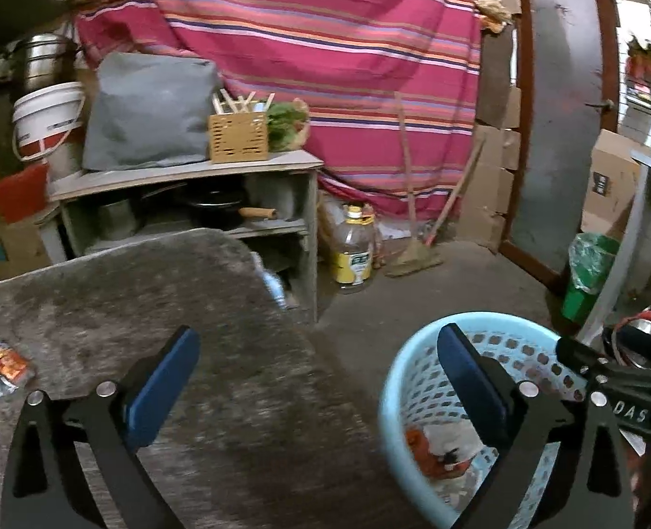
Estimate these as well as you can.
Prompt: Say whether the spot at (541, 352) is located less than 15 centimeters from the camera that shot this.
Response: No

